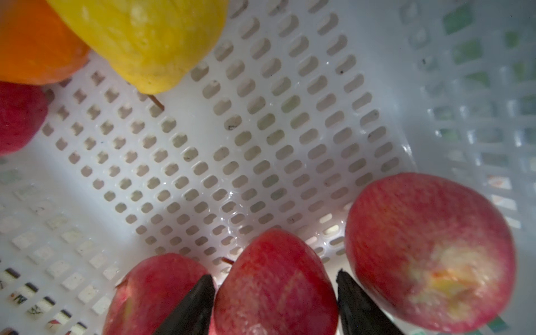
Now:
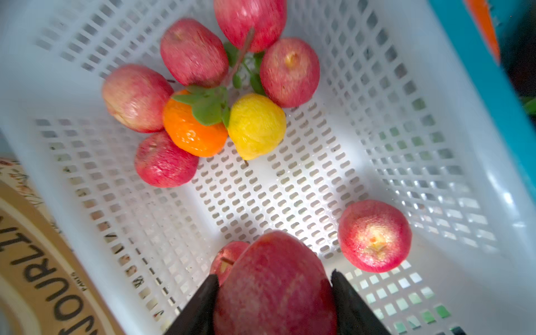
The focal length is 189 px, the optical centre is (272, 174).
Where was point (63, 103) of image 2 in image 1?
out of view
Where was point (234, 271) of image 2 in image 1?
moved
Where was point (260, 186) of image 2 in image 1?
[194, 151]
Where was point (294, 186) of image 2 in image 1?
[261, 149]
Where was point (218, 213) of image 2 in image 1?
[124, 205]
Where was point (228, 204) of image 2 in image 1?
[139, 187]
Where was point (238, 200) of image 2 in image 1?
[156, 180]
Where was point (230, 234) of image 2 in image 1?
[154, 237]
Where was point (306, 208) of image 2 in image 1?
[285, 190]
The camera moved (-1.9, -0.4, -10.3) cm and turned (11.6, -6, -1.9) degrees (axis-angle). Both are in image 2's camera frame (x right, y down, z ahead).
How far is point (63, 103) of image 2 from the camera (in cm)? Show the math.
In image 1: out of view, so can't triangulate
Depth by eye ≈ 16.8 cm
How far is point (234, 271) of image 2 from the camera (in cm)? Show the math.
In image 1: it moved, so can't triangulate
Depth by eye ≈ 8.2 cm
